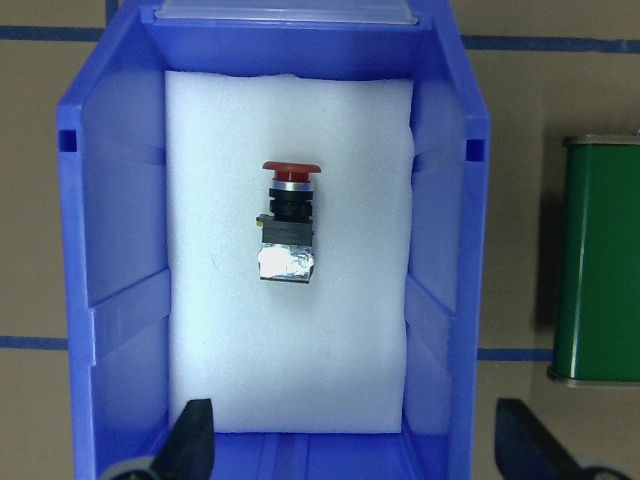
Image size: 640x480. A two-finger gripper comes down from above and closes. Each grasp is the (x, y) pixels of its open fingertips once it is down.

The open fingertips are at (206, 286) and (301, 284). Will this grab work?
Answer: No

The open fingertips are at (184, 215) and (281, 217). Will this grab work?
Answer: No

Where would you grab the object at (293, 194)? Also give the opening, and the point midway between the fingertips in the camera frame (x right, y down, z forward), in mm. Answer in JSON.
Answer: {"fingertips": [[244, 217], [330, 224]], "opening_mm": 59, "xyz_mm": [-24, -14, 319]}

